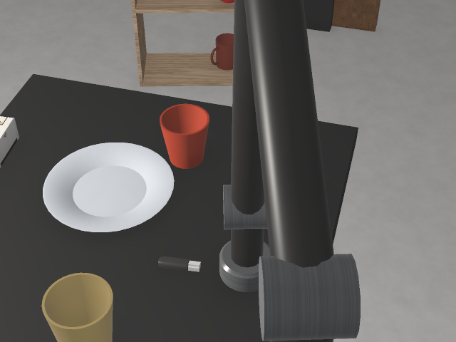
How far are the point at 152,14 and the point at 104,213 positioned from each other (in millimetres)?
2116

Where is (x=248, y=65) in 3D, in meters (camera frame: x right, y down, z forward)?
(0.017, -0.091, 0.639)

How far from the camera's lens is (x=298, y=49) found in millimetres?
491

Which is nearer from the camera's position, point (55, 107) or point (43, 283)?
point (43, 283)

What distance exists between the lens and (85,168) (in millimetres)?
1110

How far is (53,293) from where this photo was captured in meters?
0.83

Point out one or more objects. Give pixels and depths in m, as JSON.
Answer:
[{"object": "plate", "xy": [108, 187], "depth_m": 1.085}]

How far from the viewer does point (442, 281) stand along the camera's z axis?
2010 mm

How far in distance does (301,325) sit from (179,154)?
0.67 metres

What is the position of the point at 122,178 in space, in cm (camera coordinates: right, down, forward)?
(-15.6, 1.1, 109.8)

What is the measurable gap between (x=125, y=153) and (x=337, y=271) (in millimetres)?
717

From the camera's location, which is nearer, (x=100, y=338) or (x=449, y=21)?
(x=100, y=338)

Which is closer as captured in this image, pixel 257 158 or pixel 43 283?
pixel 257 158

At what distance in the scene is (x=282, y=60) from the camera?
48.5 centimetres

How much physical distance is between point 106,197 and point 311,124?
63.5cm

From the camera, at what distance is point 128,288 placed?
0.95 meters

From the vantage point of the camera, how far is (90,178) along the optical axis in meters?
1.10

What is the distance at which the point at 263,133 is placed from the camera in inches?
19.06
